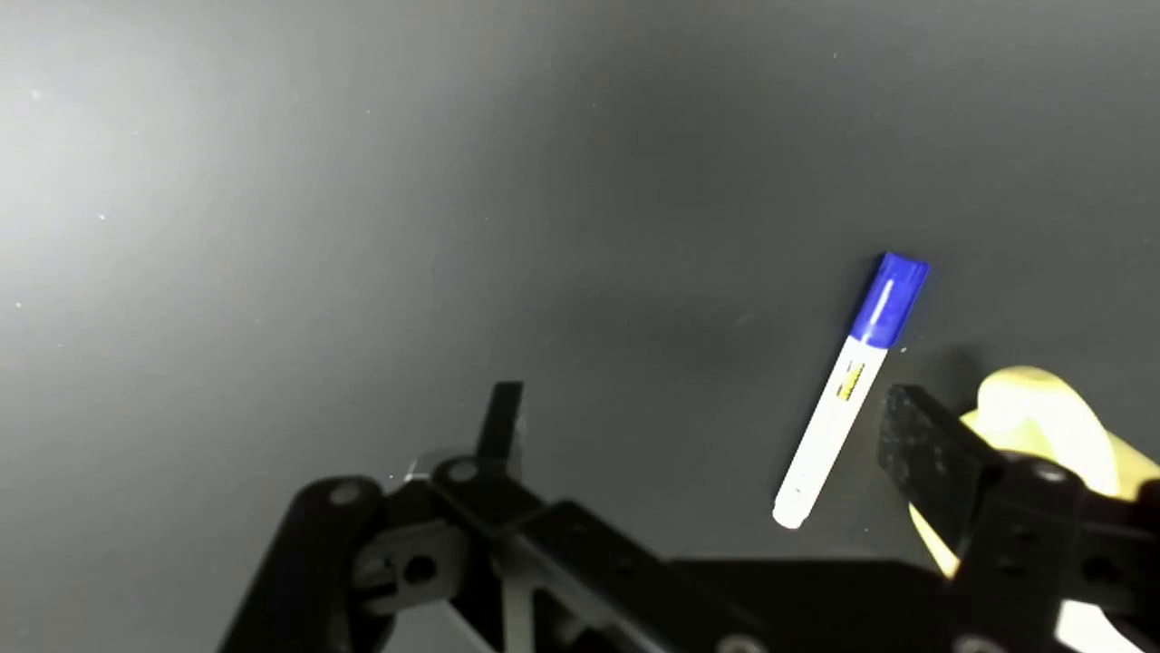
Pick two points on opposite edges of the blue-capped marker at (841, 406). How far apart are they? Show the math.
Actual size ~ 13.2 cm
Edge pixels: (787, 527), (907, 259)
Size in pixels = sqrt((907 - 787)**2 + (527 - 259)**2) = 294 px
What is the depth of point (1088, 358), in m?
0.285
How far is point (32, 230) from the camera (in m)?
0.276
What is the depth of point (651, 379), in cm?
29.4
